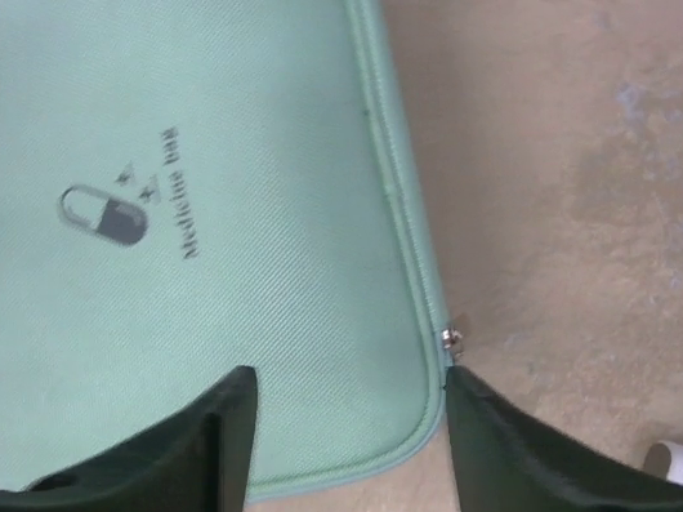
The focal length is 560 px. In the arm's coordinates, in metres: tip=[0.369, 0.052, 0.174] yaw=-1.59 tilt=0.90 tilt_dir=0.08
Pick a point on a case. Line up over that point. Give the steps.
Case: at (139, 154)
Going straight down, the gripper lands at: (375, 357)
Error right in the image ~ -0.095 m
Error up in the image ~ 0.081 m
Image right, in the arm's axes = (cos(yaw), sin(yaw)) = (cos(-1.59), sin(-1.59)) = (-0.019, -1.000)
Image up, in the arm's axes = (-sin(yaw), cos(yaw)) = (1.000, -0.019)
Move = error right * image right + error up * image up = -0.095 * (-0.019, -1.000) + 0.081 * (1.000, -0.019) = (0.083, 0.093) m
Target = tip + move = (0.369, 0.052) + (0.083, 0.093) = (0.452, 0.145) m
Distance to move = sqrt(0.083**2 + 0.093**2) = 0.125 m
Lined up before the move (within 0.02 m)? 0.125 >= 0.02, so no
